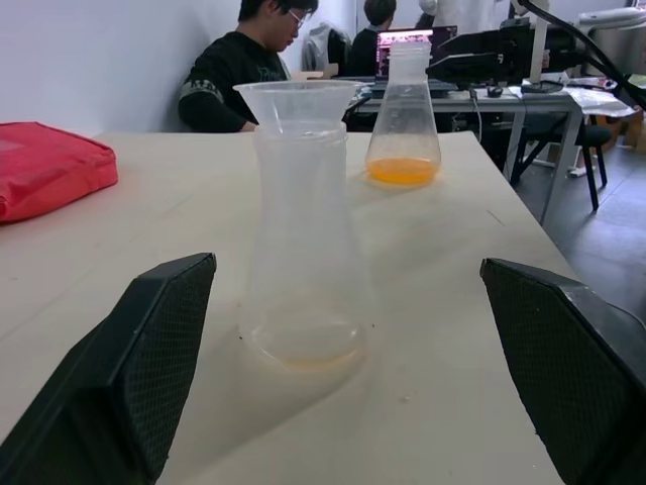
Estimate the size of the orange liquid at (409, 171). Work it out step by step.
Physical size: about 8.9 cm
Endpoints: (368, 171), (437, 171)
Apparent size = 437 - 368 = 69 px
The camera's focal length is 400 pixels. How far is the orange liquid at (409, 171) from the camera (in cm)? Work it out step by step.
Depth = focal length * physical size / apparent size = 400 * 8.9 / 69 = 51.6 cm
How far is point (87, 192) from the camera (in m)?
0.526
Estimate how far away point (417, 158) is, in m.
0.491
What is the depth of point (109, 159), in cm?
54.8
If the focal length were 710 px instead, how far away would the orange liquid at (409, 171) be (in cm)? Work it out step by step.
Depth = focal length * physical size / apparent size = 710 * 8.9 / 69 = 91.6 cm
